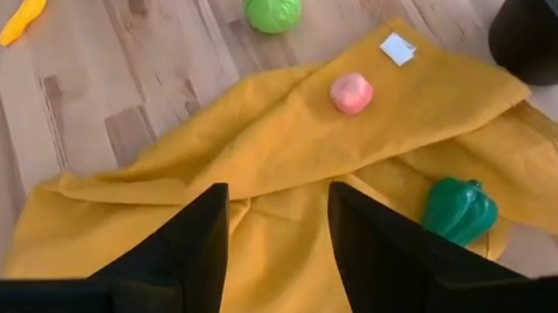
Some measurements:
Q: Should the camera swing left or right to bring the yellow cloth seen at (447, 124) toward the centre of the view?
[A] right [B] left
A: [A] right
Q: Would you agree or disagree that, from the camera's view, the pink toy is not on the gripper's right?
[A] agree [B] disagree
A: [B] disagree
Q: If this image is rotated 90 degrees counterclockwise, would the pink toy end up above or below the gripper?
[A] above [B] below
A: [A] above
